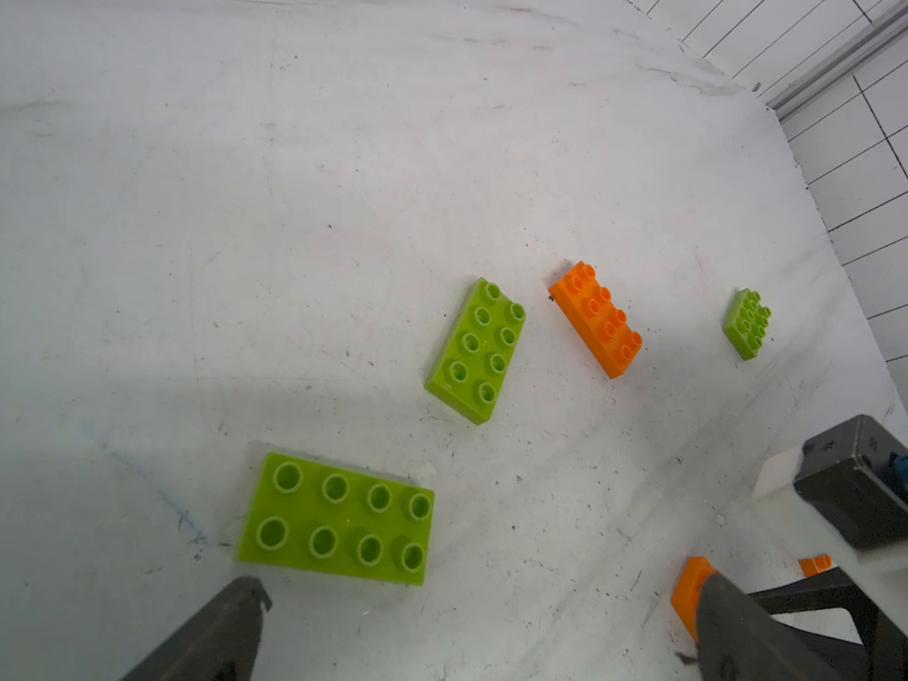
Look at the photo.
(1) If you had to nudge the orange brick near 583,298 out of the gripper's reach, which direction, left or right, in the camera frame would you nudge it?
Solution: right
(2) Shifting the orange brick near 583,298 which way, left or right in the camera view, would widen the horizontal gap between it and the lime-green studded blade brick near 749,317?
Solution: left
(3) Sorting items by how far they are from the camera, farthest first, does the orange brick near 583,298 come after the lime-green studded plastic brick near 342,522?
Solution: no
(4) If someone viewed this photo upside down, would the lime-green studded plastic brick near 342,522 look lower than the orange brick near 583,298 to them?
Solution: no
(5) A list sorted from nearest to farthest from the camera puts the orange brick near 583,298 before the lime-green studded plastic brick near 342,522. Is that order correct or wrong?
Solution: wrong
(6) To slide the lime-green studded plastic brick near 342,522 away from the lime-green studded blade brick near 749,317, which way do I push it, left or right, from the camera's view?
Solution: left
